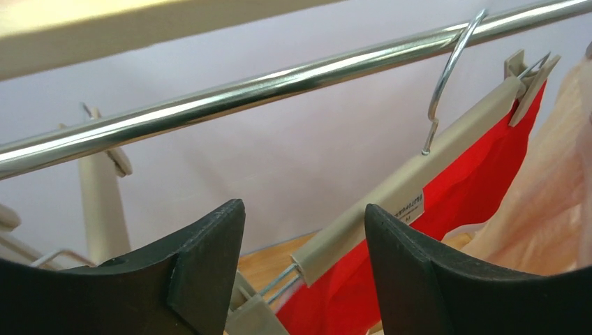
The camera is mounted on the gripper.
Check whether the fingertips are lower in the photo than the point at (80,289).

No.

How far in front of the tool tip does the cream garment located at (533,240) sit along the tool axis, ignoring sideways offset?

Around 1.6 inches forward.

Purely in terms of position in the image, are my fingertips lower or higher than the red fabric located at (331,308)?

In the image, the fingertips appear higher than the red fabric located at (331,308).

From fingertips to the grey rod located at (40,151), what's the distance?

Estimated at 4.0 inches.

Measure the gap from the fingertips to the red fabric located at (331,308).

roughly 3.3 inches

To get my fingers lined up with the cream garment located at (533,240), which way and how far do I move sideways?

From here, 7.8 inches right.

